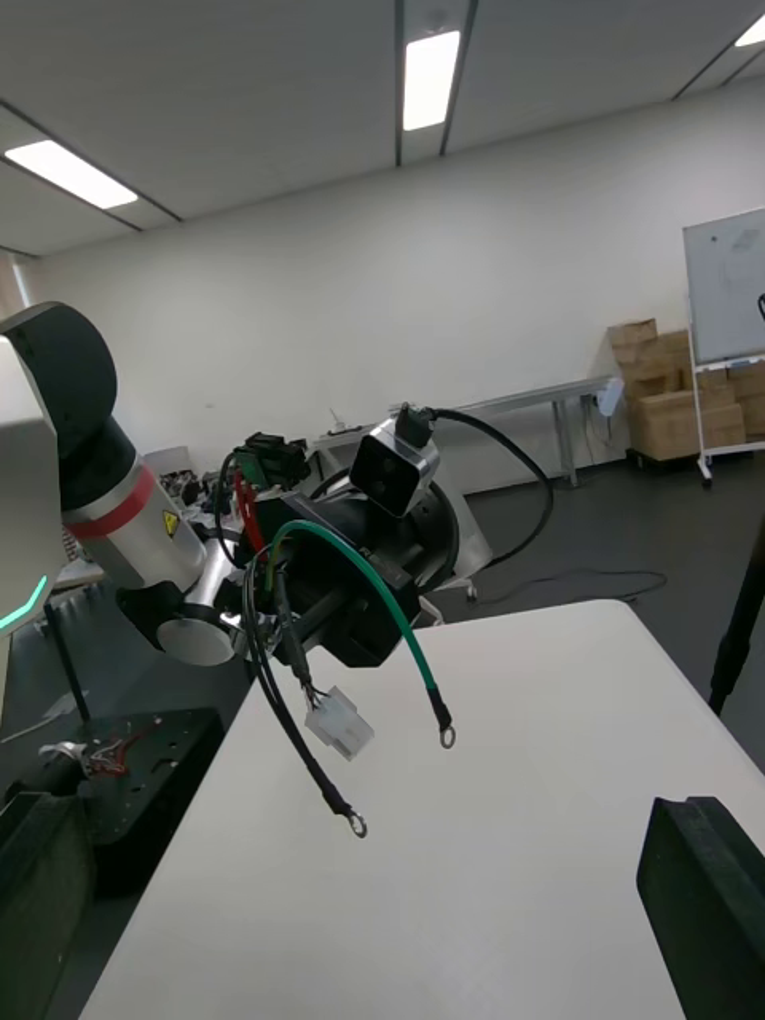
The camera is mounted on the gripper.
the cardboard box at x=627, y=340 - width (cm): 30.4
